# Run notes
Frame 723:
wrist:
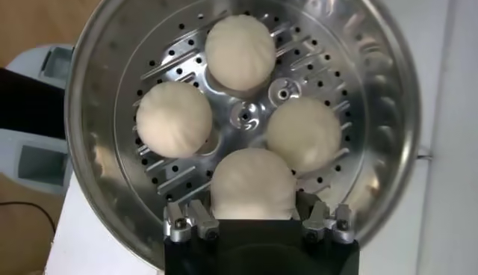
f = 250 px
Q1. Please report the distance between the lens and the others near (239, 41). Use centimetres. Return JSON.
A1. {"estimate_cm": 23.4}

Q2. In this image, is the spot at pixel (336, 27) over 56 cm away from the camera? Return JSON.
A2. {"estimate": false}

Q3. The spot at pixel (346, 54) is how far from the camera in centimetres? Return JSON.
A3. {"estimate_cm": 27.6}

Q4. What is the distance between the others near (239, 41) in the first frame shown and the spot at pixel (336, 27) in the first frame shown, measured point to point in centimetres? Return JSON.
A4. {"estimate_cm": 11.2}

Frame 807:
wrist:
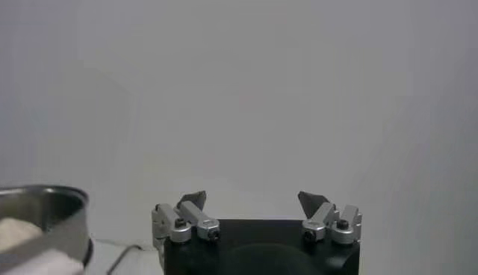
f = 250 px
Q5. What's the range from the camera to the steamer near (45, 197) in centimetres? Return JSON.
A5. {"estimate_cm": 39.3}

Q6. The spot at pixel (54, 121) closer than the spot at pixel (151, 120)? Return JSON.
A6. {"estimate": false}

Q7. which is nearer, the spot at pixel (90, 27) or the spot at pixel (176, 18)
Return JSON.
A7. {"estimate": "spot at pixel (176, 18)"}

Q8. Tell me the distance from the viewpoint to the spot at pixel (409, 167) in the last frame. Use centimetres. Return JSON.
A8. {"estimate_cm": 39.8}

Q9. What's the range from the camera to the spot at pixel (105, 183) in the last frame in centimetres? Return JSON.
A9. {"estimate_cm": 64.3}

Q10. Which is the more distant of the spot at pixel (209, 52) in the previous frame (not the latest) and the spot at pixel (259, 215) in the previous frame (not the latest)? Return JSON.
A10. {"estimate": "spot at pixel (209, 52) in the previous frame (not the latest)"}

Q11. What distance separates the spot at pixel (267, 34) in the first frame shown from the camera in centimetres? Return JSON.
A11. {"estimate_cm": 24.4}

